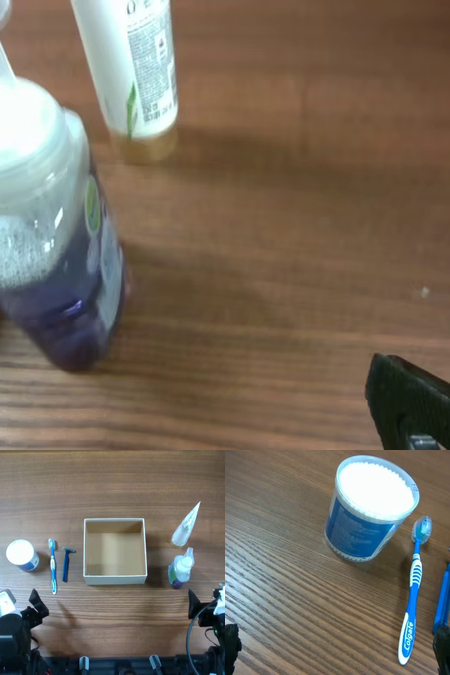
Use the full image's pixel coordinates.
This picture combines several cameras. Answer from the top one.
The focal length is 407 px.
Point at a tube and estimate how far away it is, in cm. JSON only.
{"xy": [128, 69], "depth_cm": 22.1}
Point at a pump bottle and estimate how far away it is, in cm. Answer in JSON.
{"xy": [32, 225], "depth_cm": 12.8}
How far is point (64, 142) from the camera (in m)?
0.130
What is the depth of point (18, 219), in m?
0.127
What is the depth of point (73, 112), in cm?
31.8
